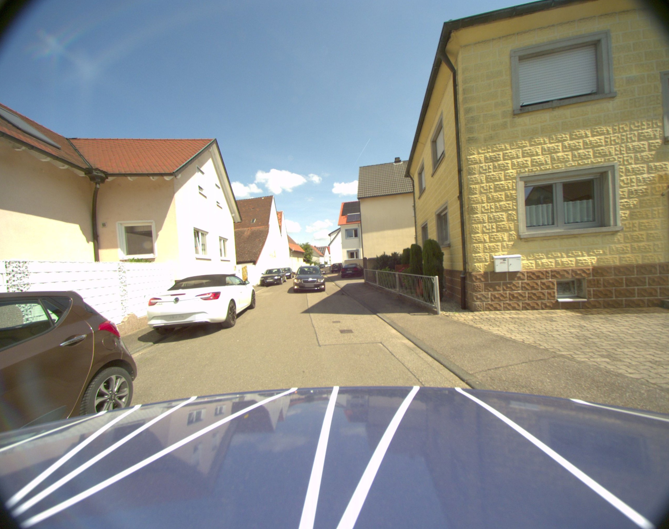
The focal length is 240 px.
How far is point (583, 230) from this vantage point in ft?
17.6

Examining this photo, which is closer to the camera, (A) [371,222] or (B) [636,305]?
(B) [636,305]

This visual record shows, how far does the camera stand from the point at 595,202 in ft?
17.7

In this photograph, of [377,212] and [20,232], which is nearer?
[20,232]

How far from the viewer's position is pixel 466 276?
234 inches

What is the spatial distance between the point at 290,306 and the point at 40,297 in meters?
6.31

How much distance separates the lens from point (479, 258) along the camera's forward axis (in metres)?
5.66

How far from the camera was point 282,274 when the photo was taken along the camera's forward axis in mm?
20711

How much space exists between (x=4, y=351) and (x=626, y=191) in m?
9.91

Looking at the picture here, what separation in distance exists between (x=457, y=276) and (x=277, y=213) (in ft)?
97.0

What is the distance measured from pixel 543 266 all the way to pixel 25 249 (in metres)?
13.3

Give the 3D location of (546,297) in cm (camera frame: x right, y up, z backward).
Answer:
(482, -75, -533)

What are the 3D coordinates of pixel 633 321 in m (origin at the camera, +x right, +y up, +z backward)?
(6.03, -1.15, -4.71)

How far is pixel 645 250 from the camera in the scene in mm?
4975

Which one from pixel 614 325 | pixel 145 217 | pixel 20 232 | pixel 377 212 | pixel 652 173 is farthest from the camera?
pixel 377 212

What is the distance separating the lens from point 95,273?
5.74 meters

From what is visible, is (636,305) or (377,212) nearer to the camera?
(636,305)

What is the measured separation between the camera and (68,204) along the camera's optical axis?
7929 mm

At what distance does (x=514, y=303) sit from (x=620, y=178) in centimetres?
335

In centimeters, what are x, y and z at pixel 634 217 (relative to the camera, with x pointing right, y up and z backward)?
(637, 100, -499)

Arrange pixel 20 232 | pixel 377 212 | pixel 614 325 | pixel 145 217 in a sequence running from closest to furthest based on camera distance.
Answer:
pixel 614 325 < pixel 20 232 < pixel 145 217 < pixel 377 212

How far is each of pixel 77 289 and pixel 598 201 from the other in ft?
38.7

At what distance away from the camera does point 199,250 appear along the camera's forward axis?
36.7 feet
